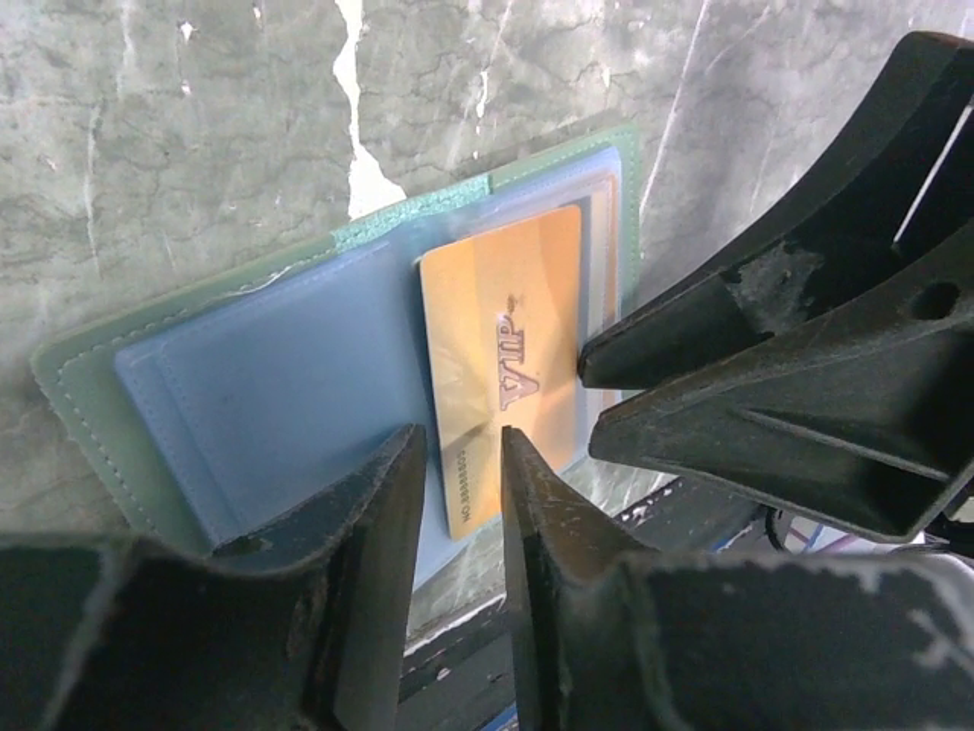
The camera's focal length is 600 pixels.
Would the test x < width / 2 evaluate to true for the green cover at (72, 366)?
yes
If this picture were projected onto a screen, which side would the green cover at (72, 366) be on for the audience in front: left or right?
left
